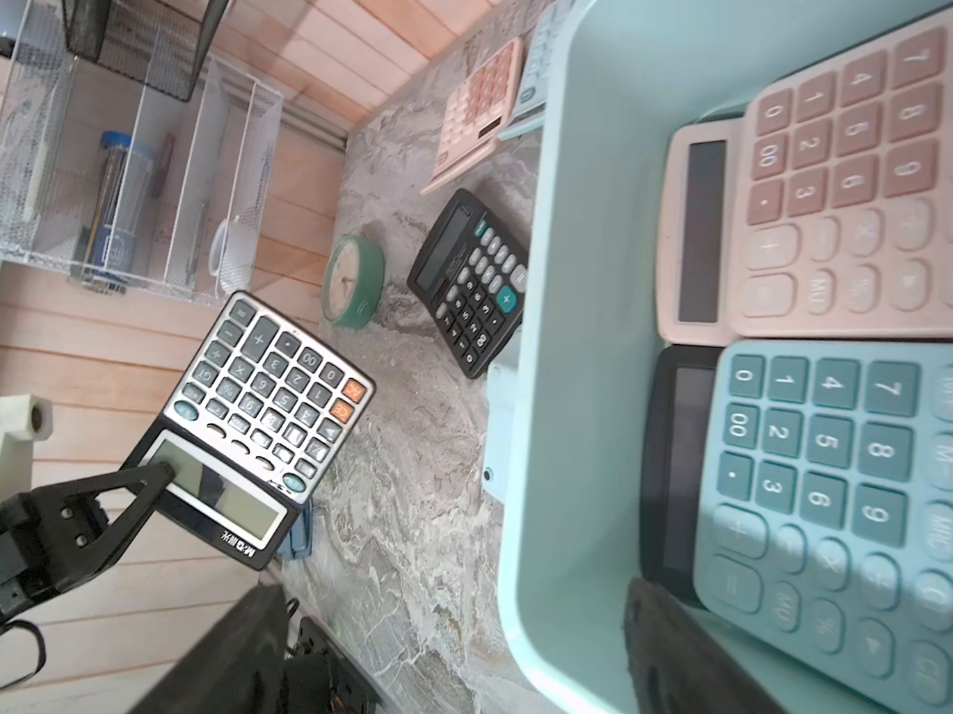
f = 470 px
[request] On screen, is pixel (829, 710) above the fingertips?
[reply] No.
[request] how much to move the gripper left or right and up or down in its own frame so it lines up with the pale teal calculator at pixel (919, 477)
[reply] Move 159 mm right and 24 mm down.
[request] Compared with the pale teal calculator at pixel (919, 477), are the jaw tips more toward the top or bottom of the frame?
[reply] The jaw tips are closer to the bottom edge than the pale teal calculator at pixel (919, 477).
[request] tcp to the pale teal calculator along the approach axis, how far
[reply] 64 mm from the fingertips.
